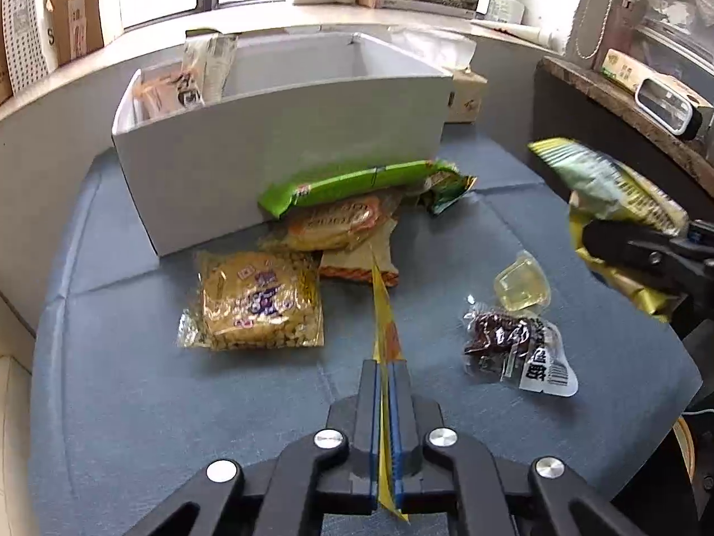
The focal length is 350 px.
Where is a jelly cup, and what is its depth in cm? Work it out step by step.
Location: (522, 282)
Endpoints: (513, 262), (528, 309)
Size in the image = √((528 − 513)² + (309 − 262)²) = 49 px
Real size ≈ 3.7 cm
Distance from the camera = focal length × real size ÷ size in the image = 350 × 3.7 ÷ 49 = 26.4 cm
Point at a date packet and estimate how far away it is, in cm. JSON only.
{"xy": [513, 341], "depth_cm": 22.1}
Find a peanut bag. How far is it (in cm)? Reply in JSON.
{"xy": [261, 302], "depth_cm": 21.6}
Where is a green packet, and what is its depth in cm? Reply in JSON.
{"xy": [356, 184], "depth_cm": 23.1}
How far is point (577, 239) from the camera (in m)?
0.155
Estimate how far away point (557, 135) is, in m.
0.766
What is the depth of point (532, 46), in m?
0.548
